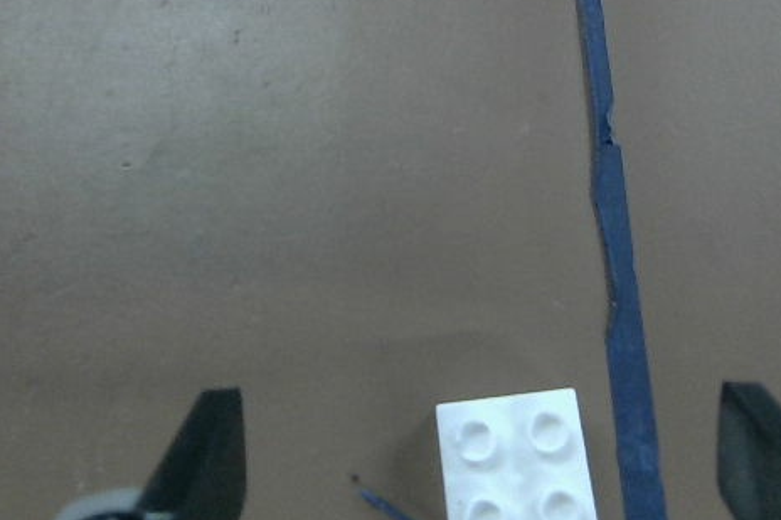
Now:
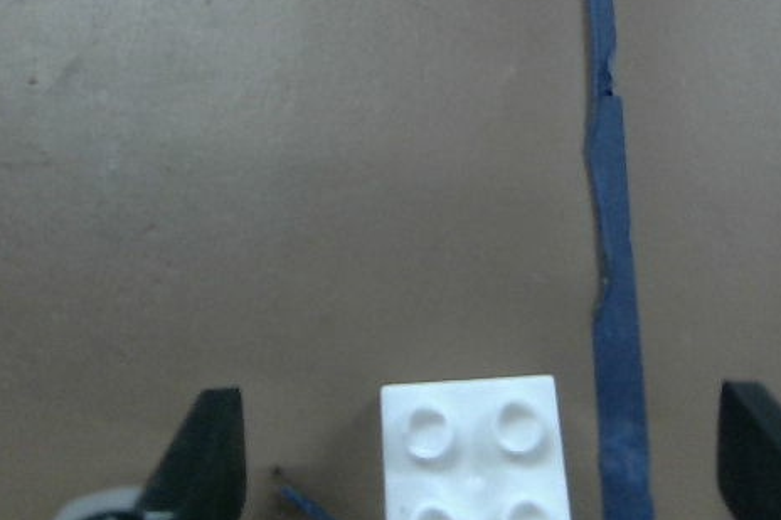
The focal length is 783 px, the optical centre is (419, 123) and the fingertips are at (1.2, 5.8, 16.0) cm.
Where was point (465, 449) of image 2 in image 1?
[507, 451]
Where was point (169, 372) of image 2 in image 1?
[260, 401]
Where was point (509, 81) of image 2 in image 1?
[523, 137]
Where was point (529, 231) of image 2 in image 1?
[548, 266]
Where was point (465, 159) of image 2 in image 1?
[491, 207]
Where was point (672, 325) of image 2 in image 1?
[674, 339]
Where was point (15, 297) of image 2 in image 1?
[129, 346]
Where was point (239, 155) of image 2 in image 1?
[303, 216]
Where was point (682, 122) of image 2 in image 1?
[673, 163]
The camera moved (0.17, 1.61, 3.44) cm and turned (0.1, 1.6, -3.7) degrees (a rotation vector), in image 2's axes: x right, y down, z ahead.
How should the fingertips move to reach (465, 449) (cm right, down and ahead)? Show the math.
Match in image 1: (507, 451)
Lens distortion: small
Corrected for the turn = (507, 451) rotated by (-0.1, -1.6, 3.7) degrees = (464, 456)
Disparity in y = 456 - 449 = 7 px, too small to triangulate
Depth ≈ 13.7 cm
Right of the camera = (x - centre x) × depth / focal length = (465 - 419) × 13.7 / 783 = 0.8 cm
Down from the camera = (y - centre y) × depth / focal length = (449 - 123) × 13.7 / 783 = 5.7 cm
Offset = (right, down, depth) - fingertips = (0.8, 5.7, 13.7) - (1.2, 5.8, 16.0) = (-0.4, -0.1, -2.3) cm
Between the fingers? yes
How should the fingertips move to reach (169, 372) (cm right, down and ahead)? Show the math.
Match in image 1: (260, 401)
Lens distortion: small
Corrected for the turn = (260, 401) rotated by (-0.1, -1.6, 3.7) degrees = (219, 393)
Disparity in x = 219 - 169 = 50 px
Pixels from centre = 219 - 419 = -200 px
Depth = (focal length × move right - pixels from centre × move ahead) / disparity = (783 × 0.17 - (-200) × 3.44) / 50 = (133.11 - (-688)) / 50 = 821.11 / 50 = 16.4 cm
Right of the camera = (x - centre x) × depth / focal length = (169 - 419) × 16.4 / 783 = -5.2 cm
Down from the camera = (y - centre y) × depth / focal length = (372 - 123) × 16.4 / 783 = 5.2 cm
Offset = (right, down, depth) - fingertips = (-5.2, 5.2, 16.4) - (1.2, 5.8, 16.0) = (-6.4, -0.6, 0.4) cm
Between the fingers? no
